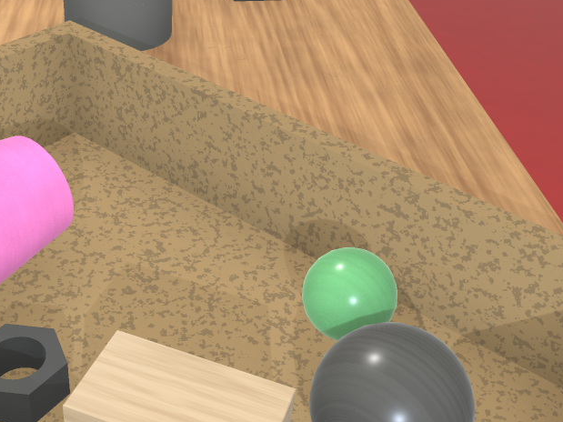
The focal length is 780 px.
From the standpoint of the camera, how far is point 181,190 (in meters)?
0.48

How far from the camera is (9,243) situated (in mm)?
357

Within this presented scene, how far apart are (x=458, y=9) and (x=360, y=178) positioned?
7.494 ft

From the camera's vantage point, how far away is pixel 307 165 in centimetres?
41.4

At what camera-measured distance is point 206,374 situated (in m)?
0.28

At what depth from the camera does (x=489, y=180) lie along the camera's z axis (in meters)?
0.53

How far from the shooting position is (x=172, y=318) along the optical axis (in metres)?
0.39

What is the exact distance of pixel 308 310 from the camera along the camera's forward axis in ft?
1.13

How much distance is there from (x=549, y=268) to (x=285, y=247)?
150mm

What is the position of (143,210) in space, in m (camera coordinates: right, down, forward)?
(-0.082, 0.000, 0.461)

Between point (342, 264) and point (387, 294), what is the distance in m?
0.02

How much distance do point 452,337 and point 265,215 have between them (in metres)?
0.12

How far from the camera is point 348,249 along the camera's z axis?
0.35m

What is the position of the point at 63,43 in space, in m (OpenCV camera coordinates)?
(-0.136, -0.105, 0.480)

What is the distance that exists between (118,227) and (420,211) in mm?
174

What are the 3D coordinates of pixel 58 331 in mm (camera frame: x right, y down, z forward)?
(-109, 59, 376)

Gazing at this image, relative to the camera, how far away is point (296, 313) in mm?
405

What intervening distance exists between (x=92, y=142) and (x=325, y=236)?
183 mm
